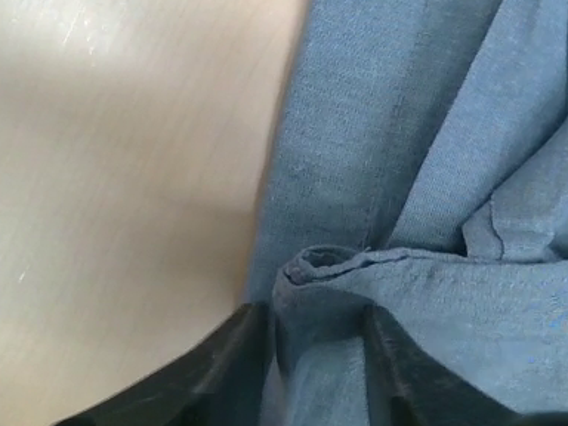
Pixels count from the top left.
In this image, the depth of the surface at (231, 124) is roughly 15.8 centimeters.
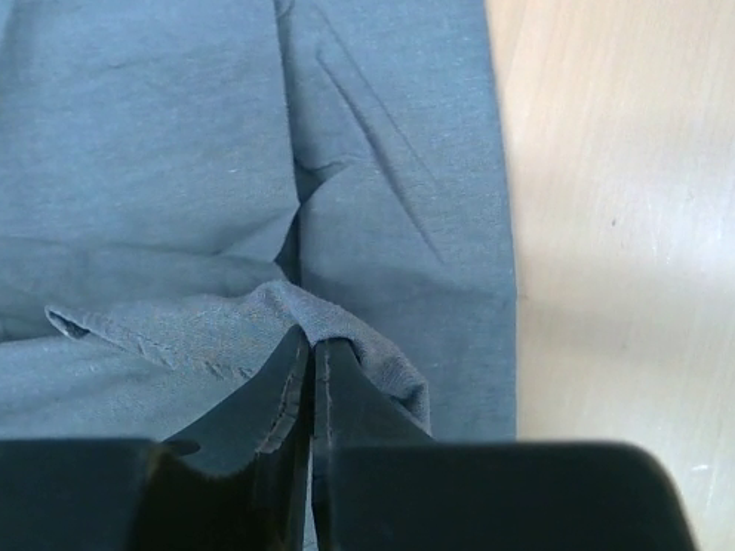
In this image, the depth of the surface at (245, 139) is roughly 21.3 centimeters.
